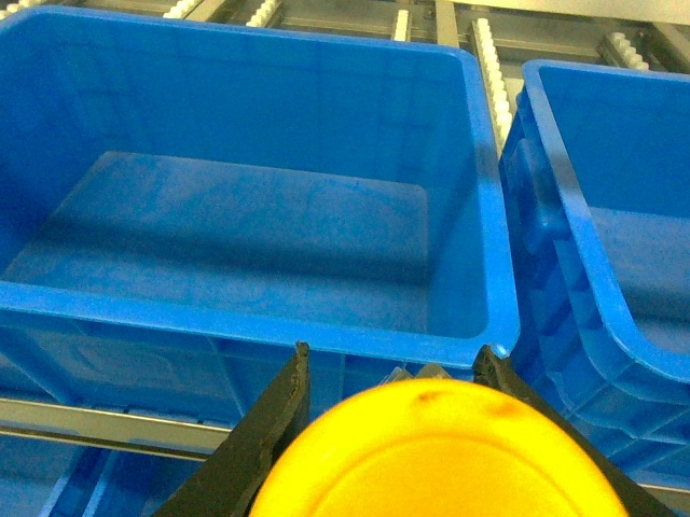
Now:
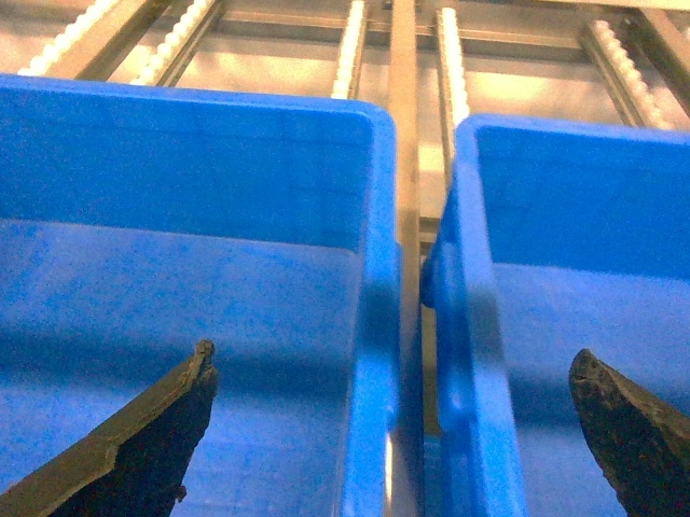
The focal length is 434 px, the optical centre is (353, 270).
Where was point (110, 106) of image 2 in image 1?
[253, 44]
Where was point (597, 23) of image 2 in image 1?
[615, 34]
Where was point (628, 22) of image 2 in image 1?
[641, 34]
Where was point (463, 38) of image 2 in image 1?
[495, 44]
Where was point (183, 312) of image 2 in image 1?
[284, 224]
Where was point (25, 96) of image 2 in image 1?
[189, 35]
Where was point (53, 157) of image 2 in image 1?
[192, 91]
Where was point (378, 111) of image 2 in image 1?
[463, 52]
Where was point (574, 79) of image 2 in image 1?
hidden
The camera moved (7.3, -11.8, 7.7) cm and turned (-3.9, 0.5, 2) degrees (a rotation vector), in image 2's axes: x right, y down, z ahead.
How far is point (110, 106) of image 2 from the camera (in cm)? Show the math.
In image 1: (253, 44)
Lens distortion: small
Corrected for the turn = (253, 44) rotated by (3.9, -0.5, -2) degrees = (236, 8)
Parallax in x = 236 − 110 = 126 px
Pixels from centre = 236 − 353 = -117 px
Depth = (focal length × move right − pixels from centre × move ahead) ÷ parallax = (434 × 7.3 − (-117) × 7.7) ÷ 126 = (3168.2 − (-900.9)) ÷ 126 = 4069.1 ÷ 126 = 32.3 cm
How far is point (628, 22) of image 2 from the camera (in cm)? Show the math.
In image 1: (641, 34)
Lens distortion: small
Corrected for the turn = (641, 34) rotated by (3.9, -0.5, -2) degrees = (638, -15)
Parallax in y = -15 − 22 = -37 px
Pixels from centre = -15 − 270 = -285 px
Depth = (focal length × move down − pixels from centre × move ahead) ÷ parallax = (434 × (-11.8) − (-285) × 7.7) ÷ (-37) = (-5121.2 − (-2194.5)) ÷ (-37) = -2926.7 ÷ (-37) = 79.1 cm
